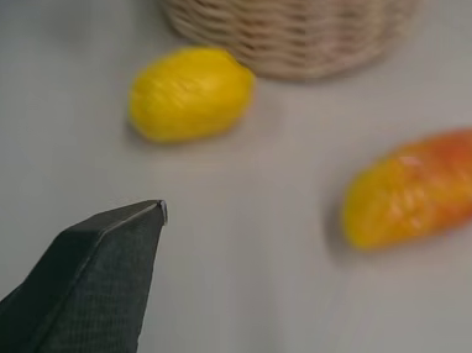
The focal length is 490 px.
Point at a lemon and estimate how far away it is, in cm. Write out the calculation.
Position in the image: (190, 95)
Endpoints: (130, 94), (251, 94)
Apparent size = 251 - 130 = 121 px
Physical size: about 6.9 cm
Depth = focal length * physical size / apparent size = 490 * 6.9 / 121 = 27.9 cm
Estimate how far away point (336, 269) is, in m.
0.270
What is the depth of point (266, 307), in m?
0.253
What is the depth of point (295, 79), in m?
0.339
